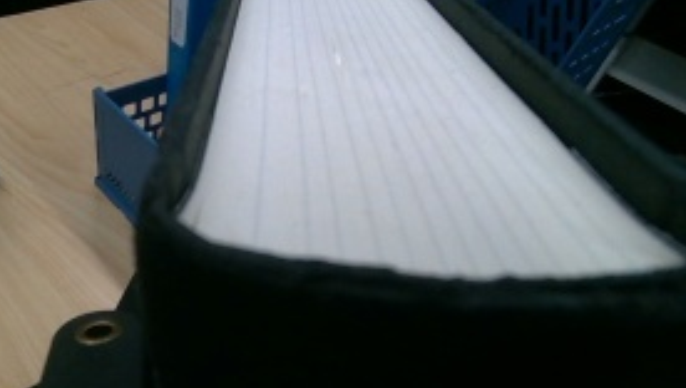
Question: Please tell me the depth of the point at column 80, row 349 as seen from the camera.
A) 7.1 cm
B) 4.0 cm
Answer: A

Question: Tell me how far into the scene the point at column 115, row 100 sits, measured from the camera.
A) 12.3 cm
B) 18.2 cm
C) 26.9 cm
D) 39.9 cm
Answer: D

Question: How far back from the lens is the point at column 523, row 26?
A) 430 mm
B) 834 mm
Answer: A

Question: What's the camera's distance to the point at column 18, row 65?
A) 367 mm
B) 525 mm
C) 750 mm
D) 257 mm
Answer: B

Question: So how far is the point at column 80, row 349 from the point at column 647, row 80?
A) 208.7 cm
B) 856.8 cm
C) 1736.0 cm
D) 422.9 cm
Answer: A

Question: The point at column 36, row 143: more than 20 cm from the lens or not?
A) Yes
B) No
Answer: A

